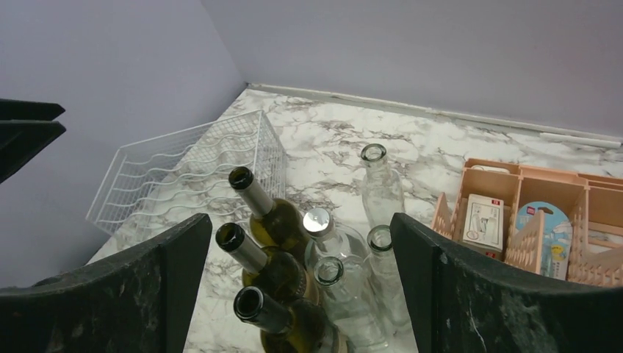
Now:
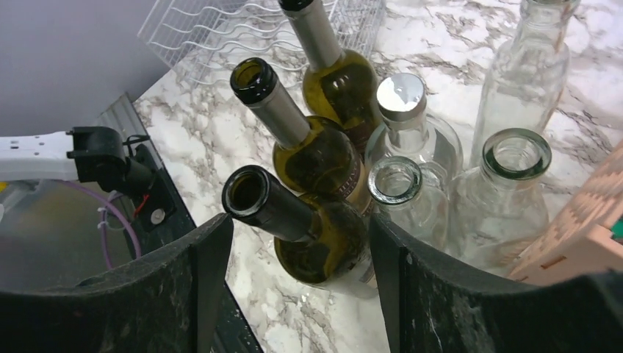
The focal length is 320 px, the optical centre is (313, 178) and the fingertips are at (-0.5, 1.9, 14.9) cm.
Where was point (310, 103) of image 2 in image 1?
[259, 239]
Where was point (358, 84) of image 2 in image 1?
[288, 218]
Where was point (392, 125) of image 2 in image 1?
[317, 239]
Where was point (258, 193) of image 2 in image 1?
[256, 302]
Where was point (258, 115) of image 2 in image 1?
[236, 257]
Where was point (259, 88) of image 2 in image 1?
[236, 241]
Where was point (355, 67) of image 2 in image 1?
[283, 207]
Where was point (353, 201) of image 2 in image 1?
[308, 296]
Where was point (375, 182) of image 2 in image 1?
[318, 275]
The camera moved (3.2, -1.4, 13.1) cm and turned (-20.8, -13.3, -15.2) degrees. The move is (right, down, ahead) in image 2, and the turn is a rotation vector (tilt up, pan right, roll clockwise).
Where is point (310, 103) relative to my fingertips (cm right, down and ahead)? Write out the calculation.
Match in image 1: (259, 239)
Lens distortion: small
With the camera's turn undone = (259, 239) rotated by (20.8, 13.3, 15.2) degrees = (335, 116)
Parallax in x = 335 − 310 = 25 px
Pixels from centre = 335 − 313 = 22 px
Depth = (focal length × move right − pixels from centre × move ahead) / parallax = (320 × 3.2 − 22 × 13.1) / 25 = (1024 − 288.2) / 25 = 735.8 / 25 = 29.4 cm
Right of the camera = (x − centre x) × depth / focal length = (310 − 313) × 29.4 / 320 = -0.3 cm
Down from the camera = (y − centre y) × depth / focal length = (103 − 178) × 29.4 / 320 = -6.9 cm
From the fingertips = (right, down, depth) − fingertips = (-0.3, -6.9, 29.4) − (-0.5, 1.9, 14.9) = (0.2, -8.8, 14.5) cm
Between the fingers? no
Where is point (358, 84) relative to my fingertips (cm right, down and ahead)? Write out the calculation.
Match in image 1: (288, 218)
Lens distortion: small
With the camera's turn undone = (288, 218) rotated by (20.8, 13.3, 15.2) degrees = (369, 103)
Parallax in y = 103 − 84 = 19 px
Pixels from centre = 103 − 178 = -75 px
Depth = (focal length × move down − pixels from centre × move ahead) / parallax = (320 × (-1.4) − (-75) × 13.1) / 19 = (-448 − (-982.5)) / 19 = 534.5 / 19 = 28.1 cm
Right of the camera = (x − centre x) × depth / focal length = (358 − 313) × 28.1 / 320 = 4.0 cm
Down from the camera = (y − centre y) × depth / focal length = (84 − 178) × 28.1 / 320 = -8.3 cm
From the fingertips = (right, down, depth) − fingertips = (4.0, -8.3, 28.1) − (-0.5, 1.9, 14.9) = (4.5, -10.2, 13.2) cm
Between the fingers? no
